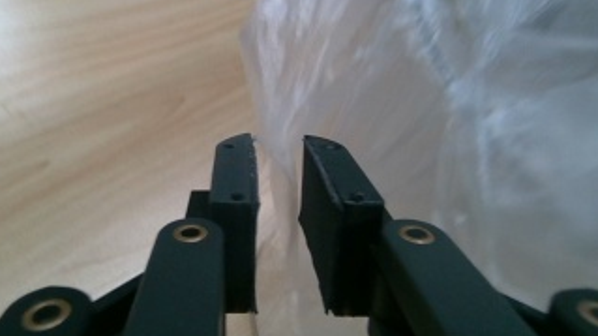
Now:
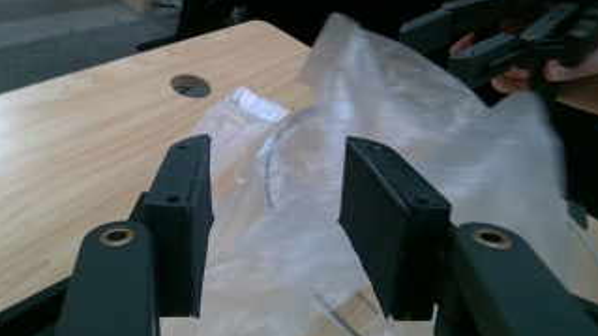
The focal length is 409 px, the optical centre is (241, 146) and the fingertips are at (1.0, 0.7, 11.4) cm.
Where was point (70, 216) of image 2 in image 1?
[77, 112]
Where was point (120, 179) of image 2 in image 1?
[144, 76]
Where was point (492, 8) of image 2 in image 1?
out of view
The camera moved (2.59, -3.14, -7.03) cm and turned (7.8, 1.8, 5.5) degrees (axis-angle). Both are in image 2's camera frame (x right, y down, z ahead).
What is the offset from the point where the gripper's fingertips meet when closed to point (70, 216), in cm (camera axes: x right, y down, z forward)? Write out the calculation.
Match in image 1: (77, 112)
Lens distortion: small
Corrected for the turn = (77, 112) rotated by (-7.8, -1.8, -5.5) degrees = (62, 184)
Shift in y = 184 - 216 = -32 px
Pixels from centre = 184 - 146 = 38 px
Depth = (focal length * move down - pixels from centre * move ahead) / shift = (409 * (-3.14) - 38 * (-7.03)) / (-32) = (-1284.26 - (-267.14)) / (-32) = -1017.12 / (-32) = 31.8 cm
Right of the camera ≈ -13.5 cm
Down from the camera ≈ 5.4 cm
From the fingertips = (right, down, depth) - fingertips = (-13.5, 5.4, 31.8) - (1.0, 0.7, 11.4) = (-14.5, 4.7, 20.4) cm
Between the fingers? no
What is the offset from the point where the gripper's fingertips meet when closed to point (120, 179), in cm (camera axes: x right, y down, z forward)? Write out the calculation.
Match in image 1: (144, 76)
Lens distortion: small
Corrected for the turn = (144, 76) rotated by (-7.8, -1.8, -5.5) degrees = (128, 142)
Shift in y = 142 - 179 = -37 px
Pixels from centre = 142 - 146 = -4 px
Depth = (focal length * move down - pixels from centre * move ahead) / shift = (409 * (-3.14) - (-4) * (-7.03)) / (-37) = (-1284.26 - 28.12) / (-37) = -1312.38 / (-37) = 35.5 cm
Right of the camera = (x - centre x) * depth / focal length = (120 - 241) * 35.5 / 409 = -10.5 cm
Down from the camera = (y - centre y) * depth / focal length = (179 - 146) * 35.5 / 409 = 2.9 cm
From the fingertips = (right, down, depth) - fingertips = (-10.5, 2.9, 35.5) - (1.0, 0.7, 11.4) = (-11.5, 2.2, 24.1) cm
Between the fingers? no
